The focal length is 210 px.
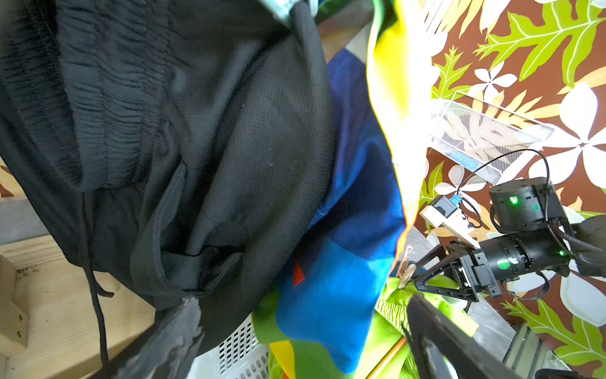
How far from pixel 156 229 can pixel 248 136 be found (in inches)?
3.31

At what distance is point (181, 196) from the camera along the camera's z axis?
148mm

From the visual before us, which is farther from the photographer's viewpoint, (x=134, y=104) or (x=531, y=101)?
(x=531, y=101)

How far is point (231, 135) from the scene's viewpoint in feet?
0.370

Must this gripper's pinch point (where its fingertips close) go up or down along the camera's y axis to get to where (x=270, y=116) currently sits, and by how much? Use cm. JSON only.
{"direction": "up", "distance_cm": 8.3}

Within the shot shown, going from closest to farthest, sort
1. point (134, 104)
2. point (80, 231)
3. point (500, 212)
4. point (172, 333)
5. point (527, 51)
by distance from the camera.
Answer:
1. point (172, 333)
2. point (134, 104)
3. point (80, 231)
4. point (500, 212)
5. point (527, 51)

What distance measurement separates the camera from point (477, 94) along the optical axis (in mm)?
632

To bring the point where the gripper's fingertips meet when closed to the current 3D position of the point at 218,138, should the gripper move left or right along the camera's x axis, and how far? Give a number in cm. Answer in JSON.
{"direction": "left", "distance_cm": 5.0}

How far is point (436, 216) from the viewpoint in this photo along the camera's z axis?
0.355 metres

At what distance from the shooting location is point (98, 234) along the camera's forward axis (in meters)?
0.270

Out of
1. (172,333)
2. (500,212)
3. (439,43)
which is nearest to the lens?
(172,333)

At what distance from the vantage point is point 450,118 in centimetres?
69.1

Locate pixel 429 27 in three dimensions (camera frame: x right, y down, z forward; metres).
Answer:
(0.425, -0.500, 0.706)

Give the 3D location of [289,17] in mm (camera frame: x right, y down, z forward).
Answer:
(-5, -66, 88)

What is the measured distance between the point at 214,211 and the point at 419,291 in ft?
1.149

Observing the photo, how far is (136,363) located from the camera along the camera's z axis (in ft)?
0.201

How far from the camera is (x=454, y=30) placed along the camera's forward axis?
0.661 meters

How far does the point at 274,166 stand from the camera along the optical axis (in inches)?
4.58

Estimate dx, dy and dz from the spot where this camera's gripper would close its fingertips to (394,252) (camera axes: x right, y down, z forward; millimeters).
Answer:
(41, -23, 0)

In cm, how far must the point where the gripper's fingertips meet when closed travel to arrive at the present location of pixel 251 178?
6.8

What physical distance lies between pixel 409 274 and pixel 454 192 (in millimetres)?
490

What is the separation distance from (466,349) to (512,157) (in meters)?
0.750

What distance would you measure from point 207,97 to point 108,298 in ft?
1.363

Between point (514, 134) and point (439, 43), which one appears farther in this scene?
point (439, 43)

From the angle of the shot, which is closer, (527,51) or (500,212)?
(500,212)

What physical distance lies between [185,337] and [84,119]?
0.129m

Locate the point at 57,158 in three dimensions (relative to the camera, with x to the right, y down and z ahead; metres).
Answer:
(-0.215, -0.024, 0.187)
